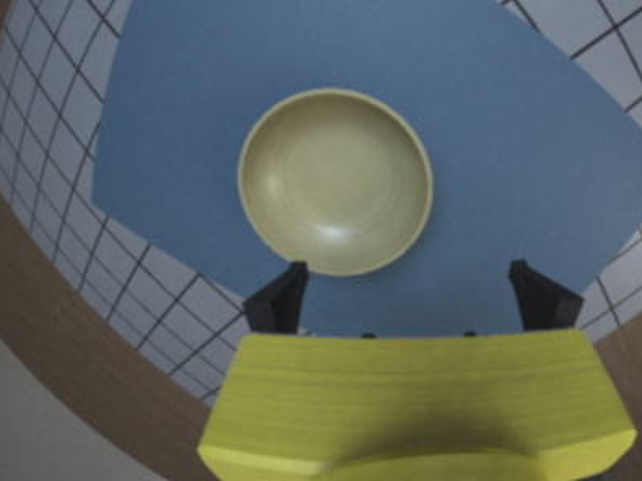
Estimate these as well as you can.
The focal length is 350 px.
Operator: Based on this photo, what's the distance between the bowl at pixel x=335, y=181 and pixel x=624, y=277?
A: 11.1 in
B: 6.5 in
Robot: A
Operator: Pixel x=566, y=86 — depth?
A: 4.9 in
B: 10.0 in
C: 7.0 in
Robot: C
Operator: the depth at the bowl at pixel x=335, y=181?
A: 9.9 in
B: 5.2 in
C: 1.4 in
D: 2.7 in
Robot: A
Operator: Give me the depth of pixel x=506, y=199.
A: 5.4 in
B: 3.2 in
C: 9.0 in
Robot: C
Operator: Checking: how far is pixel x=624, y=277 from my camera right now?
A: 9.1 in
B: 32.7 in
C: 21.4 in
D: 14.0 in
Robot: A
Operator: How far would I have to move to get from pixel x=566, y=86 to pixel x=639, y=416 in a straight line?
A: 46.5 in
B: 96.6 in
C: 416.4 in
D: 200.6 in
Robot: B
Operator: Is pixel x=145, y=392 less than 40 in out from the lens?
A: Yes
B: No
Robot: B
